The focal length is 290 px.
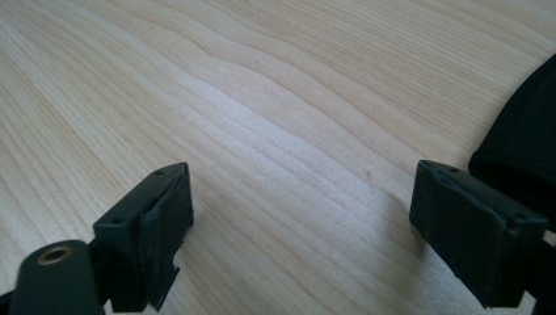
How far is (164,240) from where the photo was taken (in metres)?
0.069

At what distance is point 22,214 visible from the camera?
0.102 metres

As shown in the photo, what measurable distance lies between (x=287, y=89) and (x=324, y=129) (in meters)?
0.027

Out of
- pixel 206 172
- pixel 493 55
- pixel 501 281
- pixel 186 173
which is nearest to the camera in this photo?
pixel 501 281

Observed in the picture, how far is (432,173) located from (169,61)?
0.413 feet

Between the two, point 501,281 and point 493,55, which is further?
point 493,55

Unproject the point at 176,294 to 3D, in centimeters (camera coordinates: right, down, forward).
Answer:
(-3.2, 4.4, 9.1)

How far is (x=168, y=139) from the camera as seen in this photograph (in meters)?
0.119

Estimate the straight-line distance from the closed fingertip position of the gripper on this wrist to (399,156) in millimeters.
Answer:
42

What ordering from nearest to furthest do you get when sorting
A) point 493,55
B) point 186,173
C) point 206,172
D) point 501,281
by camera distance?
point 501,281
point 186,173
point 206,172
point 493,55

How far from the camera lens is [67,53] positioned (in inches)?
5.46

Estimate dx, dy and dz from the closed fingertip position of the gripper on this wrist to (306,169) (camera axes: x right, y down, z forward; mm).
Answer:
(3, -4, 1)

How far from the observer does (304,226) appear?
0.102 m

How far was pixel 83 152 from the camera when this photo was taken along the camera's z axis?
0.115 m

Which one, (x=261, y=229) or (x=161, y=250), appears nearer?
(x=161, y=250)

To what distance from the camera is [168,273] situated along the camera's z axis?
0.073 meters

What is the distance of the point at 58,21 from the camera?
15.0 centimetres

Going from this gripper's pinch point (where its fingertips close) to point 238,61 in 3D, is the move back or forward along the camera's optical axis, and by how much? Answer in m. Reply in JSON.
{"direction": "forward", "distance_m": 0.029}

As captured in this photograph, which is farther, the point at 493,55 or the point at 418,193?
the point at 493,55

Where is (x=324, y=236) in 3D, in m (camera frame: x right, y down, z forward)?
(0.017, 0.028, 0.100)

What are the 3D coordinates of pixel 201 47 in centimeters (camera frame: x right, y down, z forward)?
(-3.9, -5.7, 14.6)

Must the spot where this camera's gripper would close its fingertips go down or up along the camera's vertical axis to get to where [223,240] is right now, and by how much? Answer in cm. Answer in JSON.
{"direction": "down", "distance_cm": 2.1}

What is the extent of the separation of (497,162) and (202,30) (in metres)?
0.146

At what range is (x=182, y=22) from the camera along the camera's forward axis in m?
0.154

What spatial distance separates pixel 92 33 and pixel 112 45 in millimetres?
14

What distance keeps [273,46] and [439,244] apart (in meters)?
0.117
